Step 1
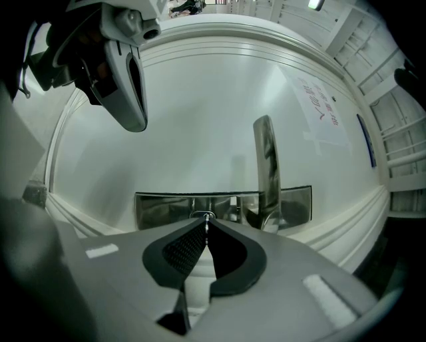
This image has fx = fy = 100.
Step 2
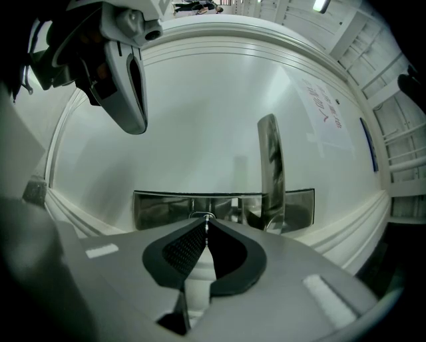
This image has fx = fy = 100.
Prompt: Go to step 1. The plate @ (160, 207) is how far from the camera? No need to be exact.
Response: 15 cm

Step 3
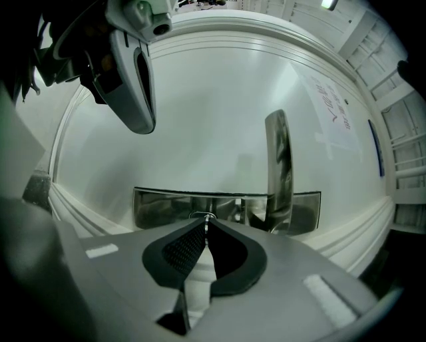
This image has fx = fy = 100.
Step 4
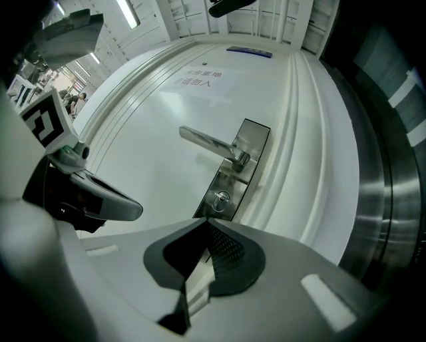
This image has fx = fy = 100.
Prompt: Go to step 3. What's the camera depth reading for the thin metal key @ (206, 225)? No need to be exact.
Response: 10 cm

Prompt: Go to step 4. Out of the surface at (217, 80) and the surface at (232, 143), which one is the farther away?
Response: The surface at (217, 80)

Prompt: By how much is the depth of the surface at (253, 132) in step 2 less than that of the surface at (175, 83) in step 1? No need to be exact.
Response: 4 cm

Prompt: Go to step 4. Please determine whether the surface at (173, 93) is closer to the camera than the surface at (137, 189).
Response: No

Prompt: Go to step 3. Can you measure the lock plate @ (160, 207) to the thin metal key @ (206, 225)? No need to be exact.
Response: 8 cm

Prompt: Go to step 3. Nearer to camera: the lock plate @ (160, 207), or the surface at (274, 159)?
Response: The surface at (274, 159)

